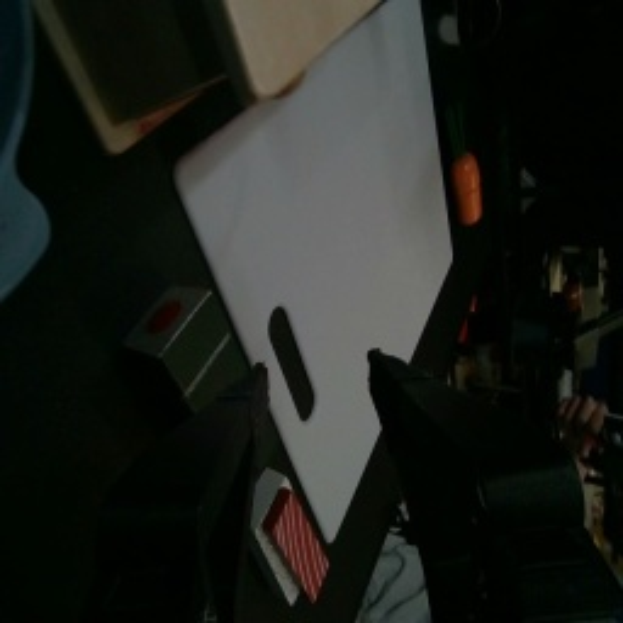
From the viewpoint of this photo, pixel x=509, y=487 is 2.8 in away.
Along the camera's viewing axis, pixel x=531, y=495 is 2.8 in out.
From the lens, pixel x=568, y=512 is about 2.8 in away.
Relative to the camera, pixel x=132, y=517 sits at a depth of 2.7 in.
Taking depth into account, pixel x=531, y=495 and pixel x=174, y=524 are 2.6 in apart.
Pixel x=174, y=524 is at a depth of 2.7 in.
